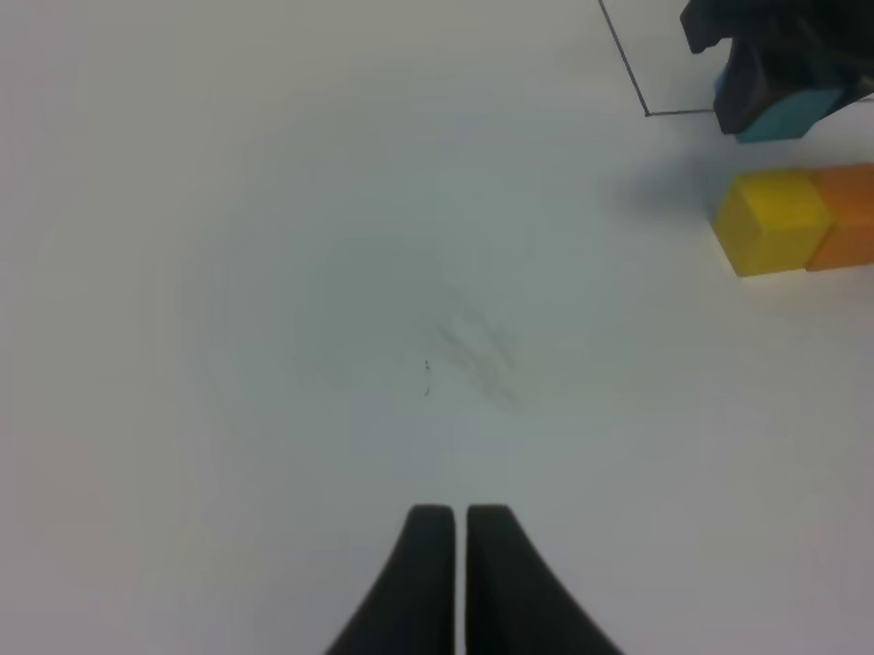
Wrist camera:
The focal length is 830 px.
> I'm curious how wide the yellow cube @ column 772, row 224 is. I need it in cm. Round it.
Best guess: 5 centimetres.
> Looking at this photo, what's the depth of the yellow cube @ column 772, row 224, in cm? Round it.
About 38 centimetres from the camera.
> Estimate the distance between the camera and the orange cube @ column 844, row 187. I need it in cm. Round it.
It's about 39 centimetres away.
